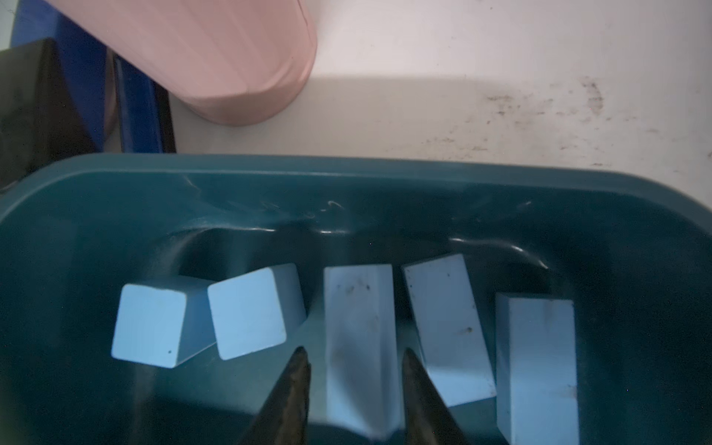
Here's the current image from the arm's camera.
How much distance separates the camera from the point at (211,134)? The camera is 14.4 cm from the point at (211,134).
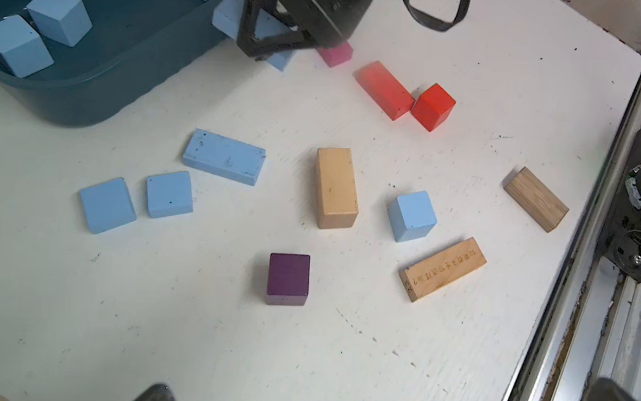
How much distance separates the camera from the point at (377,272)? The camera is 35.0 cm from the point at (377,272).
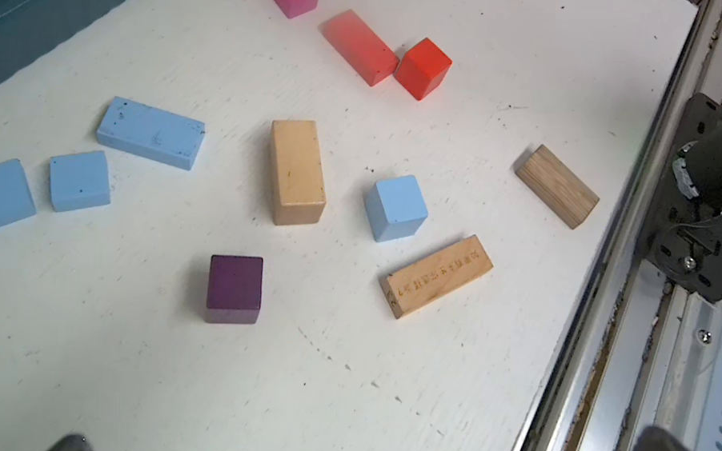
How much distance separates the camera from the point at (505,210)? The camera is 40.8 cm from the point at (505,210).
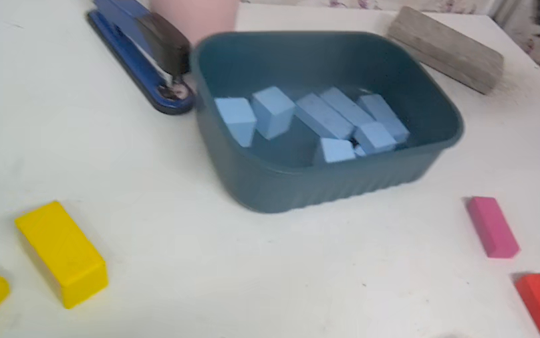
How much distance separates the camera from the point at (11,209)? The camera is 33.3 cm from the point at (11,209).
